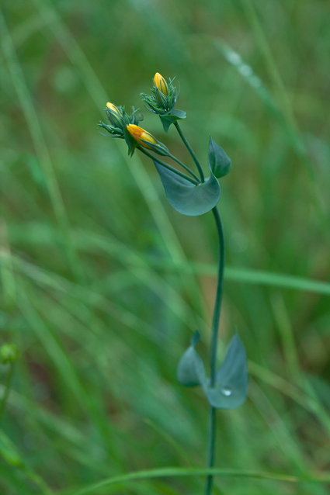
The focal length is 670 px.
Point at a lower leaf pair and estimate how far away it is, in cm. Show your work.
Position in the image: (224, 375)
Edge pixels: (182, 357), (247, 389)
Size in the image = sqrt((247 - 182)^2 + (389 - 357)^2) = 72 px
True size ≈ 2.8 cm
Depth = focal length * true size / size in the image = 670 * 2.8 / 72 = 26.1 cm
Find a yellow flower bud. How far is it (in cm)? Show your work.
Position in the image: (141, 136)
Edge pixels: (127, 126), (153, 148)
Size in the image = sqrt((153 - 127)^2 + (148 - 126)^2) = 34 px
True size ≈ 1.1 cm
Depth = focal length * true size / size in the image = 670 * 1.1 / 34 = 21.7 cm
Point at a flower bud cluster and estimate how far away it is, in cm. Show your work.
Position in the image: (133, 120)
Edge pixels: (120, 138), (175, 88)
Size in the image = sqrt((175 - 120)^2 + (138 - 88)^2) = 74 px
True size ≈ 2.6 cm
Depth = focal length * true size / size in the image = 670 * 2.6 / 74 = 23.5 cm
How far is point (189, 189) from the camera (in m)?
0.232
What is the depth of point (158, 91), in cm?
22.8
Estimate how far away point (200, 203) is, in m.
0.224
